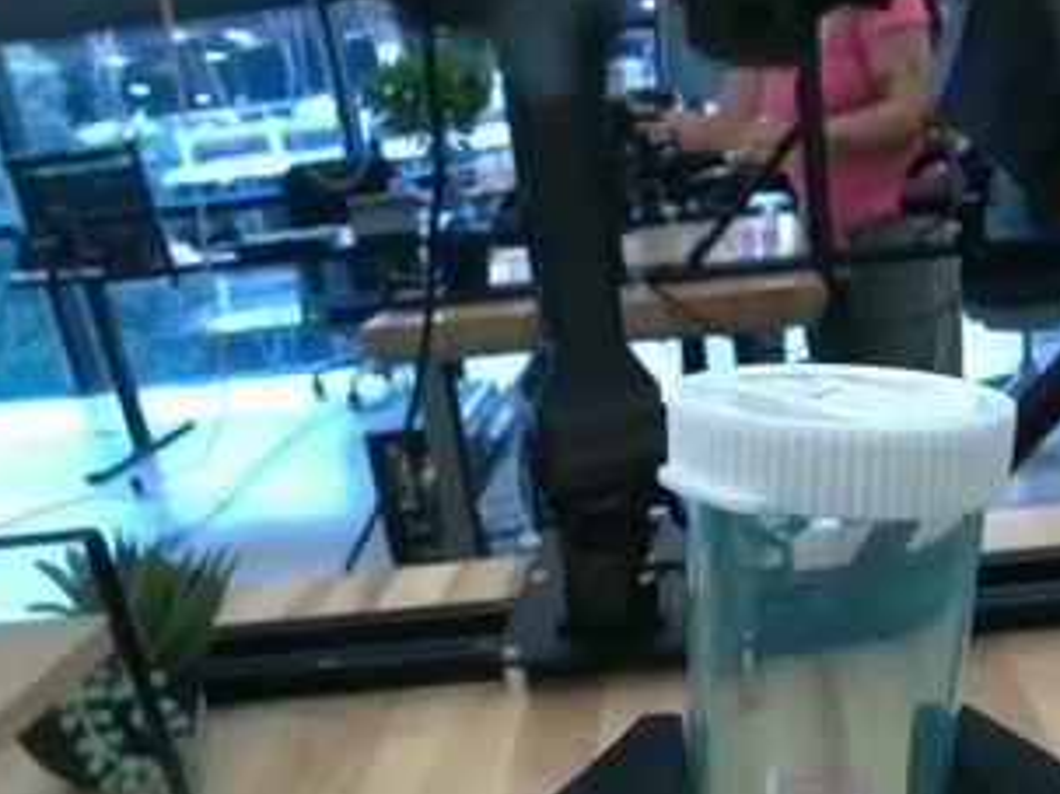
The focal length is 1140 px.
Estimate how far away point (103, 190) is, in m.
3.99
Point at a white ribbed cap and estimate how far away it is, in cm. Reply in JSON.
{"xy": [816, 438], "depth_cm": 7.6}
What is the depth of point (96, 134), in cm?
398.8
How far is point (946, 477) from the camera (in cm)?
7.7
